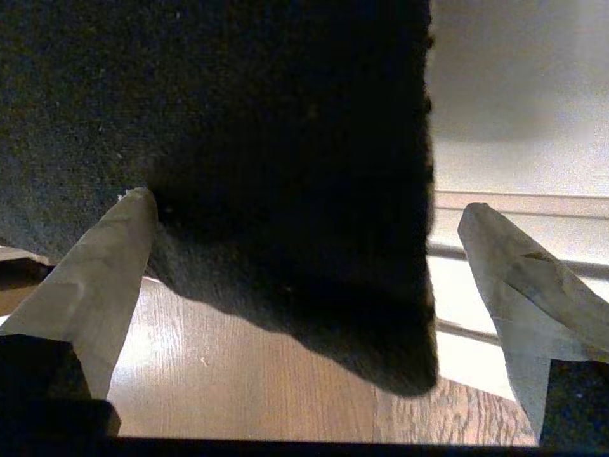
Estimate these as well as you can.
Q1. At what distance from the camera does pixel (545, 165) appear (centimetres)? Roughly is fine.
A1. I'd say 21cm.

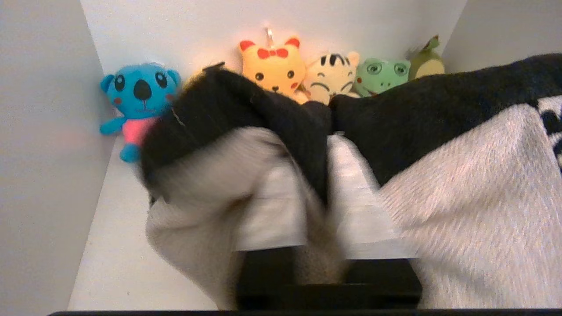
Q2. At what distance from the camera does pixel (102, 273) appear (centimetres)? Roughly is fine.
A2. I'd say 39cm.

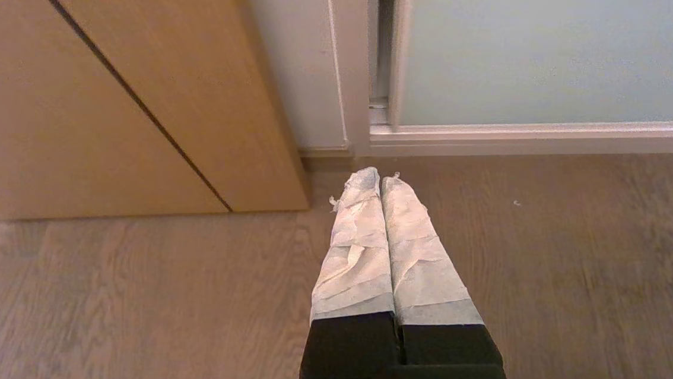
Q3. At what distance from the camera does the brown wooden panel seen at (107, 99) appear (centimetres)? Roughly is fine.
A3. I'd say 47cm.

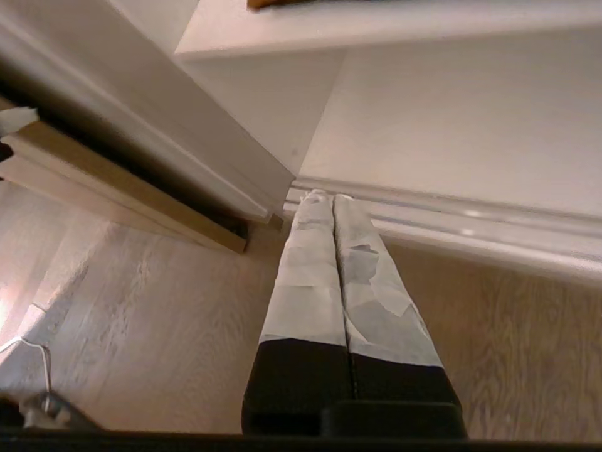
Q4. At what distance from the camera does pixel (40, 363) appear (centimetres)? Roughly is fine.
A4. I'd say 141cm.

